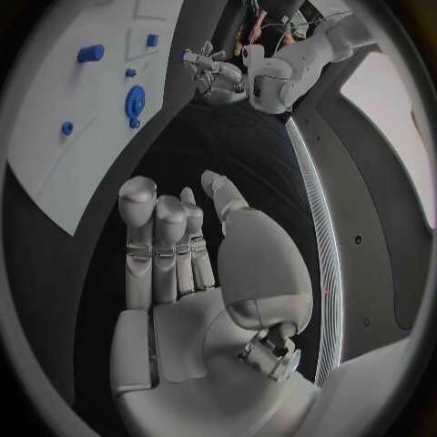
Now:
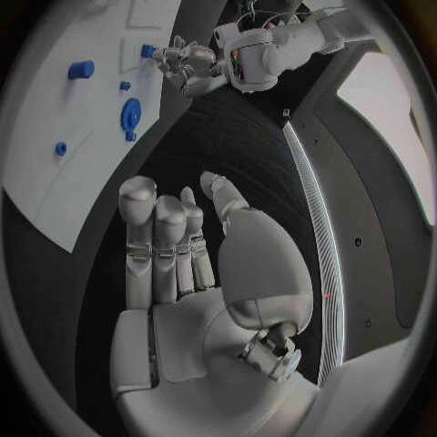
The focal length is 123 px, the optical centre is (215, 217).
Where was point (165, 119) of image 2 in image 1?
[168, 109]
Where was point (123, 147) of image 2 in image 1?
[126, 133]
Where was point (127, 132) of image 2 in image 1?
[131, 119]
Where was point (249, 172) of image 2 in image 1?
[251, 166]
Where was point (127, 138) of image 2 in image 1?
[131, 125]
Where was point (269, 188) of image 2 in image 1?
[271, 183]
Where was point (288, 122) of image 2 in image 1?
[290, 118]
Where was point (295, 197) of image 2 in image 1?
[296, 193]
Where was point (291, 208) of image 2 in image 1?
[292, 204]
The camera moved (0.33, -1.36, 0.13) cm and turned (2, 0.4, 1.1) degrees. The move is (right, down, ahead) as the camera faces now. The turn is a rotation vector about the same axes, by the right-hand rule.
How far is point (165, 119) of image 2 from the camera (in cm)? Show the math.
Same point in image 1: (168, 109)
Lens distortion: too large to triangulate
Estimated depth ≈ 39.6 cm
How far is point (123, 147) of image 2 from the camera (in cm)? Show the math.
Same point in image 1: (126, 133)
Lens distortion: too large to triangulate
Estimated depth ≈ 22.3 cm
